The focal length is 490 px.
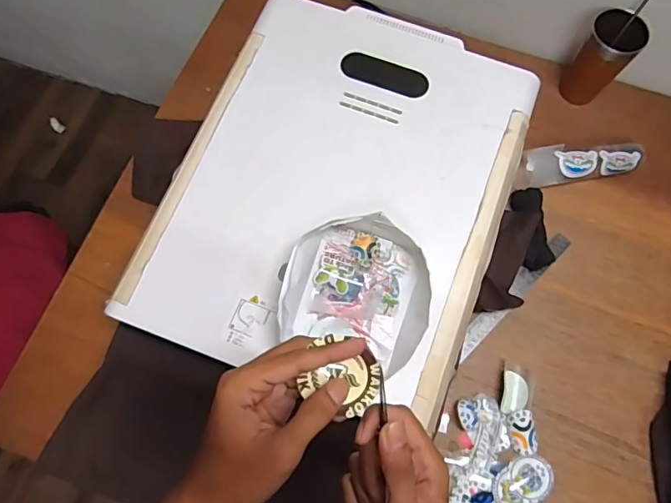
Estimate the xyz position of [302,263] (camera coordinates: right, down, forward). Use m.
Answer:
(-0.036, 0.013, 0.541)

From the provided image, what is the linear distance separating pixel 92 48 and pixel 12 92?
330mm

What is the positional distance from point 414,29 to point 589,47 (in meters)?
0.29

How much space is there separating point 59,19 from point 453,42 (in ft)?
5.41

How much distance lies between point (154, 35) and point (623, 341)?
1.87 metres

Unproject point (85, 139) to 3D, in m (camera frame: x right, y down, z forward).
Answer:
(-0.861, -0.386, 1.703)

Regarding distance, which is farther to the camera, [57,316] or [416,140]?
[57,316]

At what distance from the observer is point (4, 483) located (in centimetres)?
136.1

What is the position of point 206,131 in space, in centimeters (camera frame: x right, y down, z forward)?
(-16.8, -15.7, 64.0)

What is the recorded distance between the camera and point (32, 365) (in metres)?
0.70

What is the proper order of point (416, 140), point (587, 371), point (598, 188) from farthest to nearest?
point (598, 188) > point (587, 371) > point (416, 140)

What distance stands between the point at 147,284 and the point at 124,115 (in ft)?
4.50

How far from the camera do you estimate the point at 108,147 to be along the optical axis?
67.06 inches

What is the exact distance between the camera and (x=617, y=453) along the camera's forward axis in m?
0.68

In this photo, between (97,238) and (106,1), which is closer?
(97,238)

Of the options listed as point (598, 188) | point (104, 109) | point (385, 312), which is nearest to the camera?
point (385, 312)

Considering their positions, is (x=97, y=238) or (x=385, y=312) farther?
(x=97, y=238)

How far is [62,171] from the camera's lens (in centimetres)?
165.7

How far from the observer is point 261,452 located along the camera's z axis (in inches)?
12.38

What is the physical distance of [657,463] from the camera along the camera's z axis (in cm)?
66.3

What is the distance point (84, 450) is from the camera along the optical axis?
2.152ft

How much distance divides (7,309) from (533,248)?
1030 millimetres

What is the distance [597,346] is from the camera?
0.72 meters
